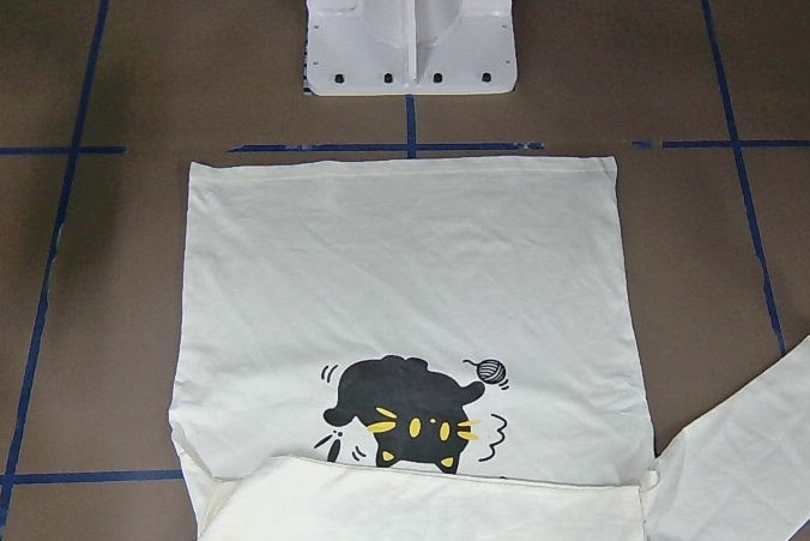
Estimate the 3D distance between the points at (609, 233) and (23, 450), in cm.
66.2
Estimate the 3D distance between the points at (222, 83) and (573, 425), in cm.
60.4
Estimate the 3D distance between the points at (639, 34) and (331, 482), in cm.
71.4
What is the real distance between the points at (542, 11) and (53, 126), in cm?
63.2
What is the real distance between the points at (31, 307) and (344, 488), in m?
0.40
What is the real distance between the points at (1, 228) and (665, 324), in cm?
74.6
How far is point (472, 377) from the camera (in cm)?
86.9
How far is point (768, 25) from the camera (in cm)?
111.6
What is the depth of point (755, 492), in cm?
83.6
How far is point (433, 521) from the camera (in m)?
0.81
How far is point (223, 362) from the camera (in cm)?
86.5
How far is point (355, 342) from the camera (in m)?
0.88
